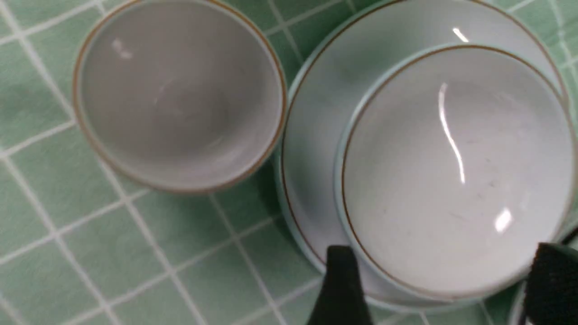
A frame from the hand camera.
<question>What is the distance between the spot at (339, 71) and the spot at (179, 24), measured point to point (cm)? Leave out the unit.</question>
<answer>9.4</answer>
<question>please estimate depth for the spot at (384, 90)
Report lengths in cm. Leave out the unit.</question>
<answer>23.4</answer>
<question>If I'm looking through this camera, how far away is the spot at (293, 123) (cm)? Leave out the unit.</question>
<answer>23.0</answer>
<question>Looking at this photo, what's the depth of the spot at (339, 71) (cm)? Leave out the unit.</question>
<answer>23.5</answer>
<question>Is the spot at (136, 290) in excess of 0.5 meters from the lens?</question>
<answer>nope</answer>
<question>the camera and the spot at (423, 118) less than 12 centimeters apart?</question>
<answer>nope</answer>
